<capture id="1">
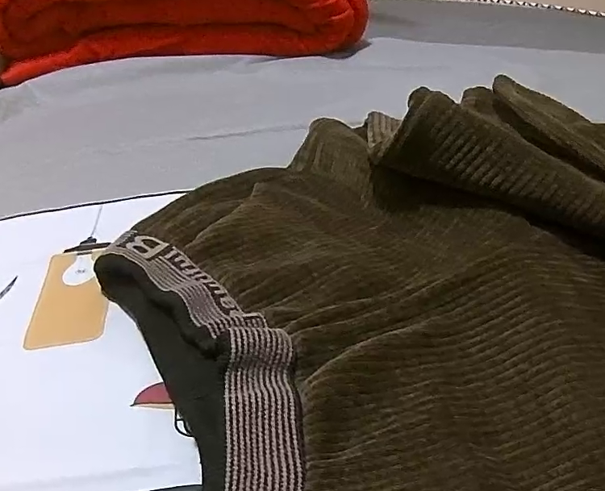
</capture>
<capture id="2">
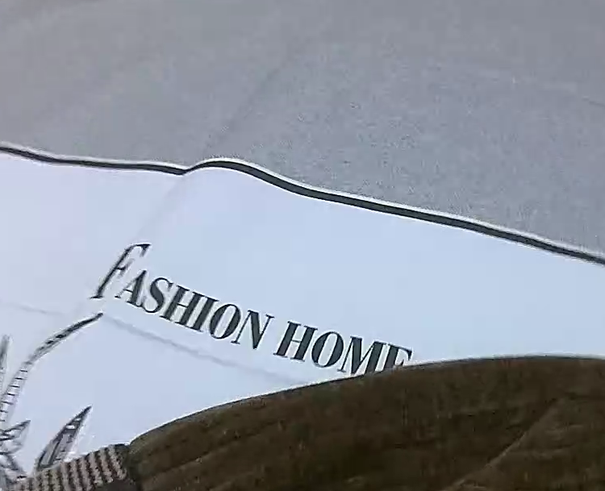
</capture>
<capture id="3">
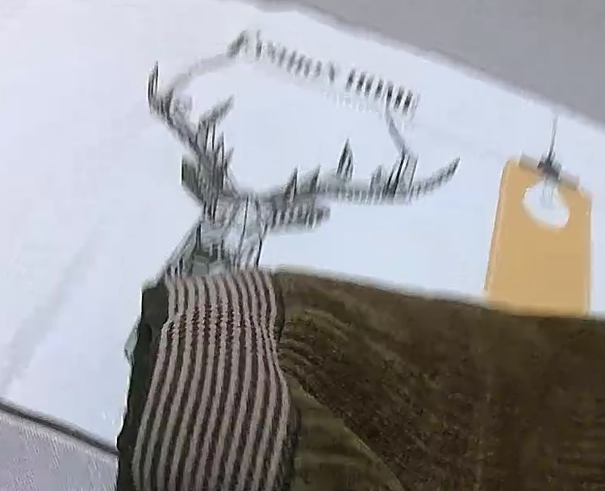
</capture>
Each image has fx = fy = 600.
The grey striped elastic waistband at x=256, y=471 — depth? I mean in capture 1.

263 millimetres

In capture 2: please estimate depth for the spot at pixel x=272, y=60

348 millimetres

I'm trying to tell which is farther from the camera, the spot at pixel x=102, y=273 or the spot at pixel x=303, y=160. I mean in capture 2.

the spot at pixel x=303, y=160

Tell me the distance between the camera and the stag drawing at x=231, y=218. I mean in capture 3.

293 millimetres

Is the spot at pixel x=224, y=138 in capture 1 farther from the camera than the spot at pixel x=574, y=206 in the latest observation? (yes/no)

yes

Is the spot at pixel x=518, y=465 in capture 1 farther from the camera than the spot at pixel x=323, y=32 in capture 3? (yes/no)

no

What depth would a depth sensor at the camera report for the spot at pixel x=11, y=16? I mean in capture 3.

377 millimetres

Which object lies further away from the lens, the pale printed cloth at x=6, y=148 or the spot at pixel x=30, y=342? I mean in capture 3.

the pale printed cloth at x=6, y=148

